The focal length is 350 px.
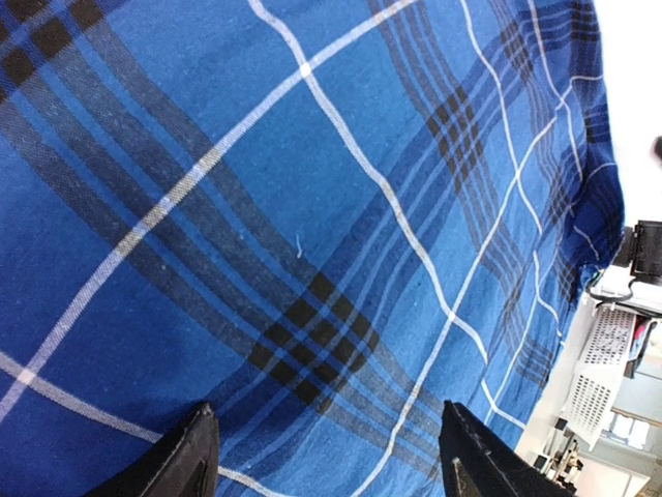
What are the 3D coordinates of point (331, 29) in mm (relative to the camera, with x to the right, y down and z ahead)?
(1, -64, 92)

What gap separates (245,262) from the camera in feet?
0.292

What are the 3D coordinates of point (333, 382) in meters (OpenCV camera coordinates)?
(0.002, 0.047, 0.114)

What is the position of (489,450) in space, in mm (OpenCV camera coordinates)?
(36, 46, 64)

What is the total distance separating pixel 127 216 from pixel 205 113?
0.096ft

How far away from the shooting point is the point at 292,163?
0.304 ft

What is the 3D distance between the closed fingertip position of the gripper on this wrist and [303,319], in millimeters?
32

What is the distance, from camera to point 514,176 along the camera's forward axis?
186 mm

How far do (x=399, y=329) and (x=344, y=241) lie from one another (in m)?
0.047

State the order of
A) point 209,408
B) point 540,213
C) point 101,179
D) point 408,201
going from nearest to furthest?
point 101,179, point 209,408, point 408,201, point 540,213

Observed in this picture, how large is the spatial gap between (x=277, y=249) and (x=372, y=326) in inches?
1.92

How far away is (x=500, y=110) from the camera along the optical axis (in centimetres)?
16.4

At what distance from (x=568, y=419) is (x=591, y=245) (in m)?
0.587

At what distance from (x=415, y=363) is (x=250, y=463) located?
8.0 cm

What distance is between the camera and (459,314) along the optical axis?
16.2 centimetres

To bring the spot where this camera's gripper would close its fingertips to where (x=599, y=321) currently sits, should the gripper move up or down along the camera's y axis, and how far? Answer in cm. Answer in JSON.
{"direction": "down", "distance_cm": 12.6}

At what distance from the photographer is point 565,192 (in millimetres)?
259

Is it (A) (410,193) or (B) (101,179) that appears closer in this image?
(B) (101,179)

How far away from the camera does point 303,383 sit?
105 millimetres

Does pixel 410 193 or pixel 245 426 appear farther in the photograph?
pixel 410 193

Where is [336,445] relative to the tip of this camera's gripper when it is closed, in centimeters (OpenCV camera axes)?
(0.3, 2.3, 2.3)

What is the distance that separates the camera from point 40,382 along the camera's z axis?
5.7 cm

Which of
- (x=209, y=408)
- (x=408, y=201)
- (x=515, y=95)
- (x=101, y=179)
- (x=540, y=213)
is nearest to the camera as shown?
(x=101, y=179)

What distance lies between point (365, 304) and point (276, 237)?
0.139 feet

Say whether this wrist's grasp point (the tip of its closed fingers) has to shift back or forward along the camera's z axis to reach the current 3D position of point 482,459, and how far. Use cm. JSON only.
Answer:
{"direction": "back", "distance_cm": 3.1}

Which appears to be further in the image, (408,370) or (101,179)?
(408,370)

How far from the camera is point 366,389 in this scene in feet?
0.409
